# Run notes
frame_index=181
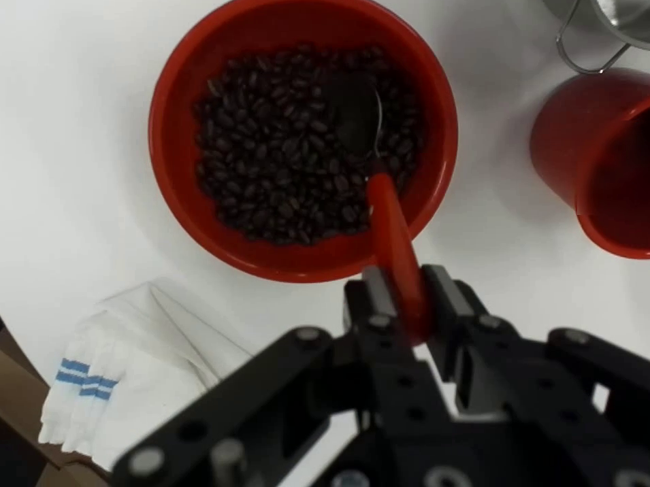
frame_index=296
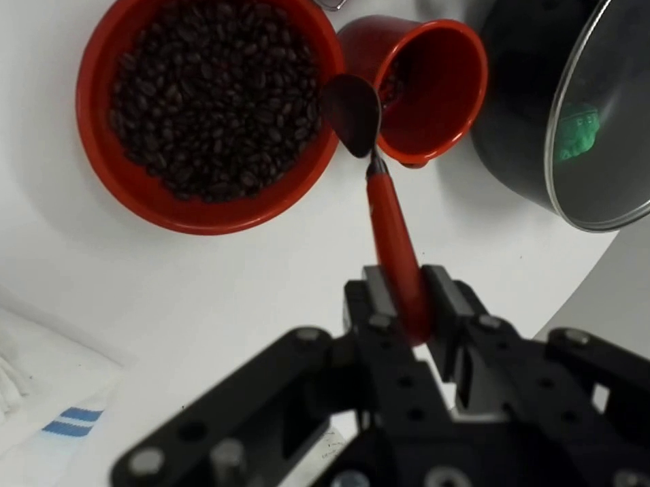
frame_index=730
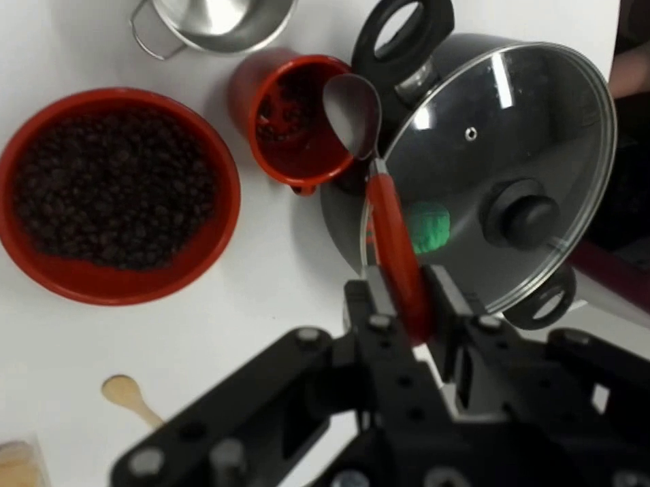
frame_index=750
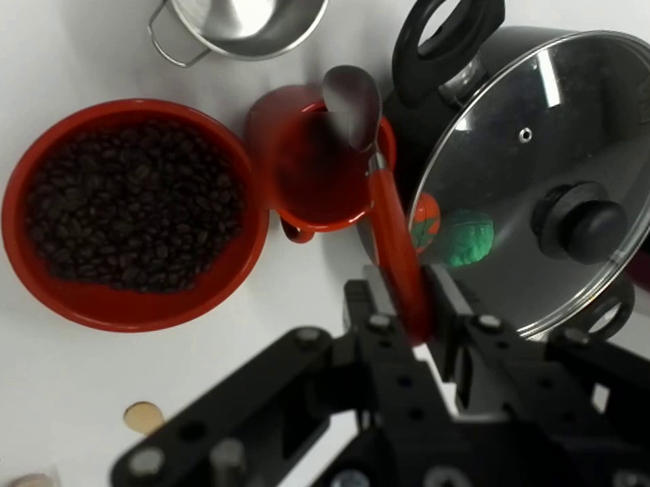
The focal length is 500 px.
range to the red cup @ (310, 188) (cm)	34
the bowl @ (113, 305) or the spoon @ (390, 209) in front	spoon
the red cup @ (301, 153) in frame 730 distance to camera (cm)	39
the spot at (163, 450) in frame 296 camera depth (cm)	9
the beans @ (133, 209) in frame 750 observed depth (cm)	34
